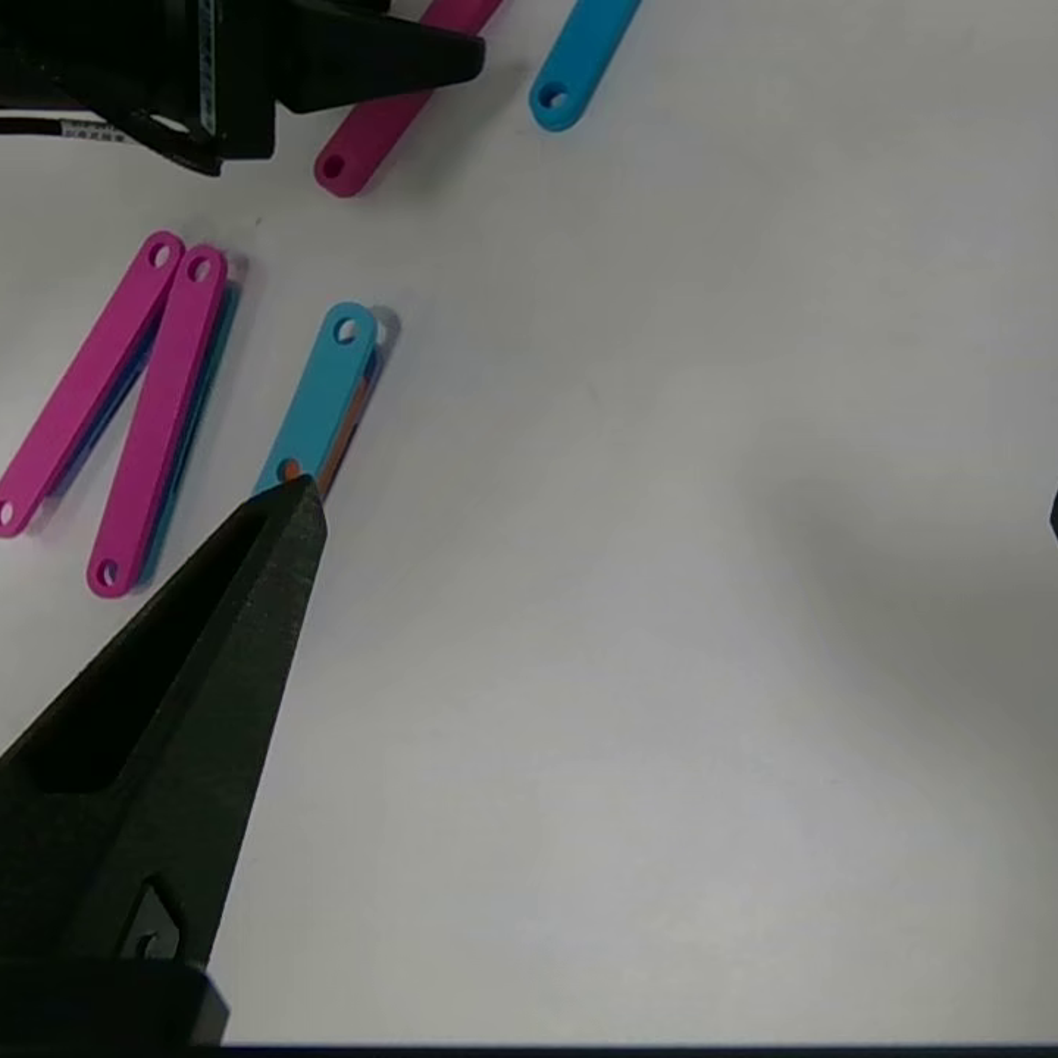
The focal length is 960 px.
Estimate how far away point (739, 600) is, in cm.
27.4
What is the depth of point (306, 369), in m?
0.317
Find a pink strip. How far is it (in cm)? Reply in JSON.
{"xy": [160, 420], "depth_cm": 33.5}
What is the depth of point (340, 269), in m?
0.336
